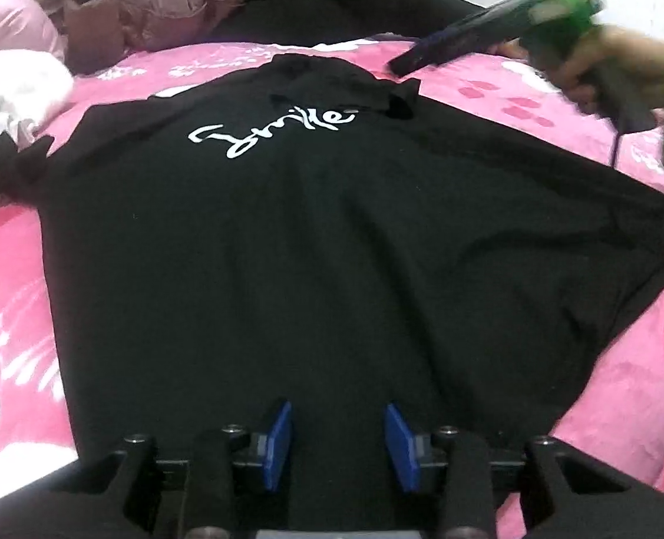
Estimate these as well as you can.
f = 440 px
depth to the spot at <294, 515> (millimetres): 120
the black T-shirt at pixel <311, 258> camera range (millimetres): 228
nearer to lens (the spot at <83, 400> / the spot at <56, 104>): spot at <83, 400>
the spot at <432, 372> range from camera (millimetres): 170
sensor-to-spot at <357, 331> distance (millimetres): 188
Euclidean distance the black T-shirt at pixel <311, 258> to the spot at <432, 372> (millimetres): 90
